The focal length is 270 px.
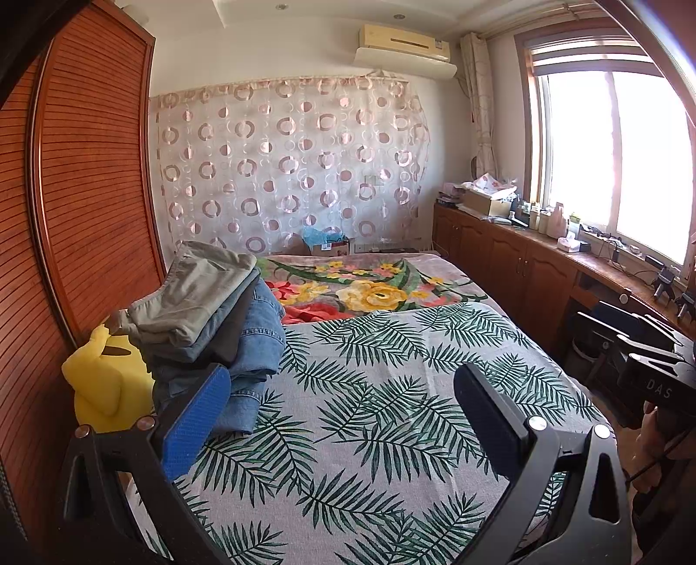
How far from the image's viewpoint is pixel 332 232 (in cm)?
208.0

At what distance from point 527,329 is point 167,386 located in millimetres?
1706

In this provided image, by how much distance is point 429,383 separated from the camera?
0.357 metres

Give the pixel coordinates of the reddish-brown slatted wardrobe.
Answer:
(87, 174)

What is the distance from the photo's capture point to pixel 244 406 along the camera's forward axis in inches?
11.46

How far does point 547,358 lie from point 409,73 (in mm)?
2286

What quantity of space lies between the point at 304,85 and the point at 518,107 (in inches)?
64.03

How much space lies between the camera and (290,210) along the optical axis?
1964mm

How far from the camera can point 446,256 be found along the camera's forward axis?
6.900 ft

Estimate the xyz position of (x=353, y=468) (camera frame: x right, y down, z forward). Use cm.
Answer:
(1.1, 18.8, 24.7)

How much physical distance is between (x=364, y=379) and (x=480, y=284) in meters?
1.663

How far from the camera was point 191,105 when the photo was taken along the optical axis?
1.404 m

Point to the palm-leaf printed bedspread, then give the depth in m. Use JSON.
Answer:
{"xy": [383, 417], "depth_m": 0.309}

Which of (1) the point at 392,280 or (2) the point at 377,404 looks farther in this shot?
(1) the point at 392,280

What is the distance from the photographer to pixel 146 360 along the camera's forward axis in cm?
27.9

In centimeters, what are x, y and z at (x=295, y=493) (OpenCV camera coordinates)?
(-4.9, 20.5, 21.9)

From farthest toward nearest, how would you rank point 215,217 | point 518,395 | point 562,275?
point 215,217 > point 562,275 > point 518,395

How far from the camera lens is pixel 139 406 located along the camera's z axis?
36.9 cm

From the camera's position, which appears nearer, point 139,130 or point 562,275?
point 139,130

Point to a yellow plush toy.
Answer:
(105, 383)
